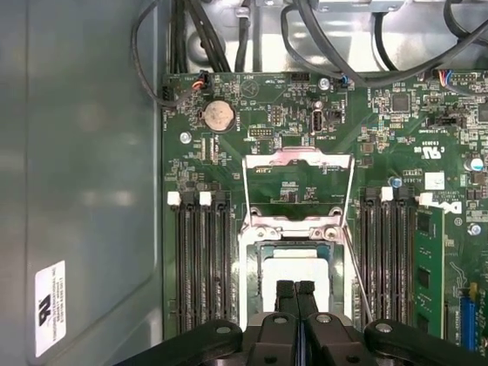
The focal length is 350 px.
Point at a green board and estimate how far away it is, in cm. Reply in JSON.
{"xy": [410, 132], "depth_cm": 23.3}
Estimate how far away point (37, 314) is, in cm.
11.9
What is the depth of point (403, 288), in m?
0.23
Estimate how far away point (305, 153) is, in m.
0.23
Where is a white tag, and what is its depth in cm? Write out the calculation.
Position in the image: (50, 320)
Endpoints: (50, 267), (50, 347)
Apparent span = 347 - 267 = 80 px
Physical span: about 3.0 cm
Distance from the camera = focal length * physical span / apparent span = 350 * 3.0 / 80 = 13.1 cm
